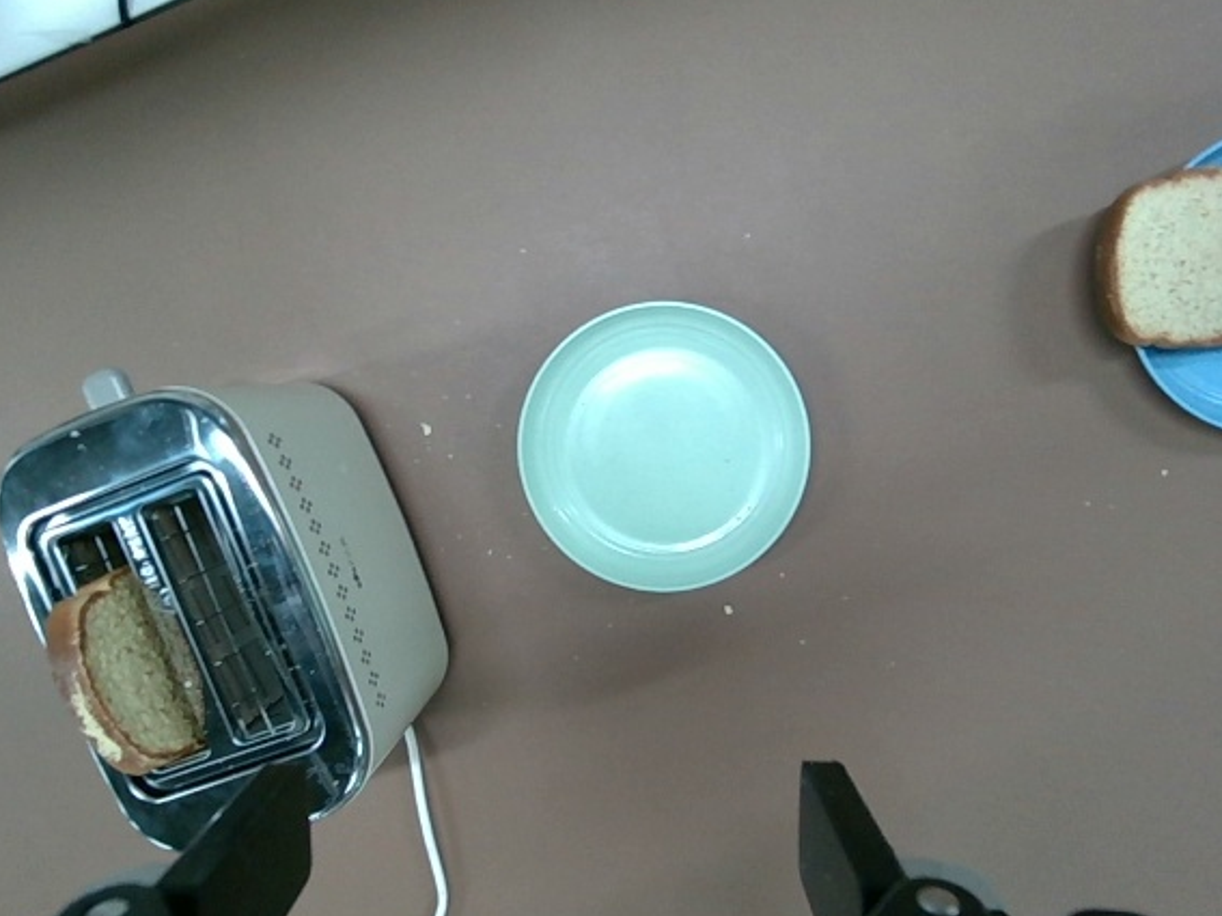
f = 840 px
(1) Measured from the toaster, is the bread slice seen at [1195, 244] up or down in the camera frame?
A) down
B) up
Solution: B
(2) The pale mint-green plate seen at [662, 434]: which way does the bread slice have to move to get there, right or left?
A) right
B) left
Solution: B
(3) From this view, does the pale mint-green plate seen at [662, 434] appear narrower than 11 centimetres?
A) No
B) Yes
Solution: A
(4) Left or right: which way does the bread slice travel to reach the toaster in this shot?
A) left
B) right
Solution: A
(5) Should the pale mint-green plate seen at [662, 434] go down or up in the frame in order to reach the bread slice?
A) up
B) down
Solution: A
